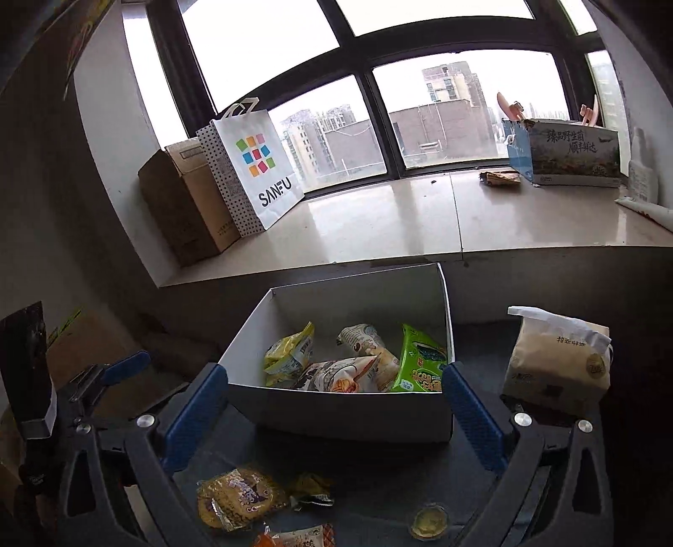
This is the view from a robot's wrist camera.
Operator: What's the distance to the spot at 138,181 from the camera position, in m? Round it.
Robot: Roughly 0.67 meters.
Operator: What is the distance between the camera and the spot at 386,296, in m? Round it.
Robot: Maybe 0.39 meters.
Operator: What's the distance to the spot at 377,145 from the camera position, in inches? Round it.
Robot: Depth: 31 inches.
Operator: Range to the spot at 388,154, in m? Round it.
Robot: Around 0.77 meters.
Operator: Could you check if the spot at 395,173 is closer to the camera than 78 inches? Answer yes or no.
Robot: Yes
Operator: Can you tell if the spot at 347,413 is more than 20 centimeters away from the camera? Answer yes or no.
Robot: Yes
